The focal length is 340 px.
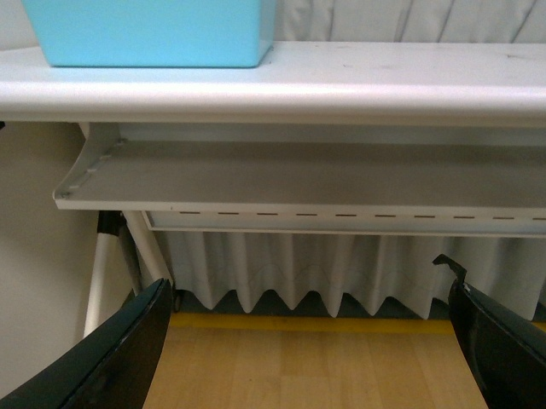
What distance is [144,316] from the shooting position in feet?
0.266

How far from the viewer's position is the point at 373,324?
0.876m

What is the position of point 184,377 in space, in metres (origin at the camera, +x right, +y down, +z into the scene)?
(-0.206, 0.393, 0.792)

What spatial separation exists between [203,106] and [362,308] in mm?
793

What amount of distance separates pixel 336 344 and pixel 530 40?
0.737 meters

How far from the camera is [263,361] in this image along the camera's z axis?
820 mm

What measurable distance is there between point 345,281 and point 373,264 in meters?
0.096

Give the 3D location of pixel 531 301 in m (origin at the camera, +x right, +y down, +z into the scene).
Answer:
(0.633, 0.224, 0.824)

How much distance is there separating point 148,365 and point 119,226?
716 mm

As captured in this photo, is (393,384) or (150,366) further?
(393,384)

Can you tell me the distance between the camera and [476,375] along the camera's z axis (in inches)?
3.38

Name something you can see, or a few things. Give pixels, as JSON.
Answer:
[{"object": "blue bin", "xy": [154, 32]}]

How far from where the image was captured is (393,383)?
0.781 metres

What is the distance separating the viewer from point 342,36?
1.944ft

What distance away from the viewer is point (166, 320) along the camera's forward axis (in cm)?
9.6

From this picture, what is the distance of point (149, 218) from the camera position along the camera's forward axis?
66.1 cm

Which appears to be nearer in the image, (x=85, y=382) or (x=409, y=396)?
(x=85, y=382)

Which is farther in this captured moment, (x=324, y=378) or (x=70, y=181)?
(x=324, y=378)
